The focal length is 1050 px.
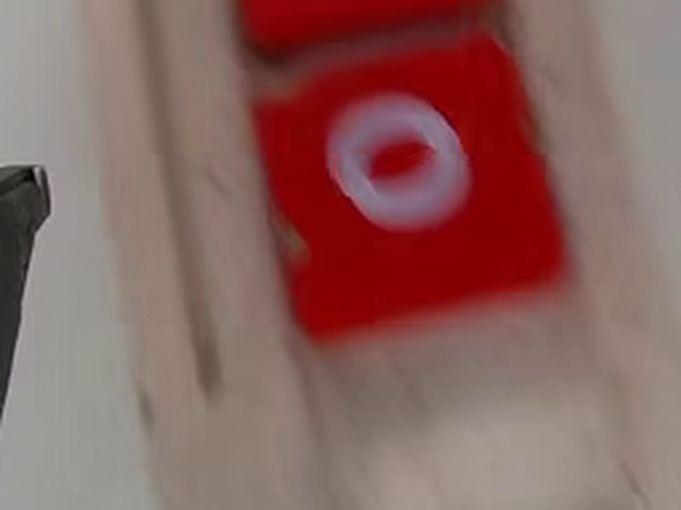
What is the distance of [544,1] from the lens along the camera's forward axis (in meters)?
0.12

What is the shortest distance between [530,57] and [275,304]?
0.04 meters

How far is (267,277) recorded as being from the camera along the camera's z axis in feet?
0.36

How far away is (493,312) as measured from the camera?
11.1 cm

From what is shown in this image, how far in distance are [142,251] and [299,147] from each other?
20 millimetres

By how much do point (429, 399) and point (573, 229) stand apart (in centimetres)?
2.4

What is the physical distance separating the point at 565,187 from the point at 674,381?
0.076 feet

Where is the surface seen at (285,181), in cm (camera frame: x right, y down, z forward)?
(-0.6, -0.8, 11.0)

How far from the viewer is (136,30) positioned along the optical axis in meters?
0.11

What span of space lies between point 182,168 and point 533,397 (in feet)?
0.14

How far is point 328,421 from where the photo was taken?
112mm

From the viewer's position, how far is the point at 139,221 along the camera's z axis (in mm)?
111

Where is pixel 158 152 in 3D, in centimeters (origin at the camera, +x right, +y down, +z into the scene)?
(-1.9, -1.1, 11.1)

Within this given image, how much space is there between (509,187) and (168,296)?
0.121 ft

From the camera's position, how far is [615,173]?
114 mm

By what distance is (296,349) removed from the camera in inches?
4.38

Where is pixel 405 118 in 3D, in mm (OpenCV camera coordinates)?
(7, -14, 109)

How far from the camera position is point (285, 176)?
110 millimetres
